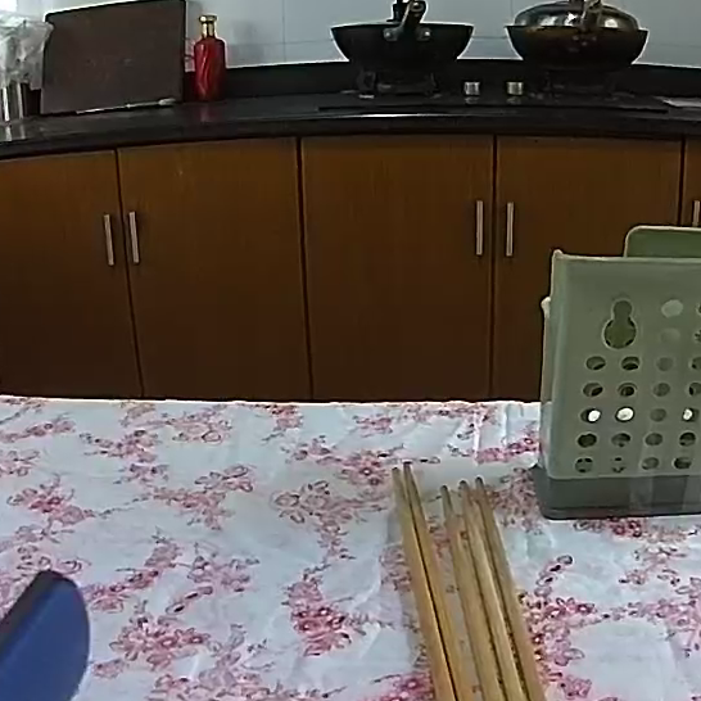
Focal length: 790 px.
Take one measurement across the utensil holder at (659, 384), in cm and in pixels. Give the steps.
Real span: about 15.6 cm
Edges: (665, 514), (682, 228)
Span in the image = sqrt((682 - 665)^2 + (514 - 228)^2) = 287 px
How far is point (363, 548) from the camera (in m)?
0.383
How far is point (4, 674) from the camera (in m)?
0.083
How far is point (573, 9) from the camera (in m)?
1.556
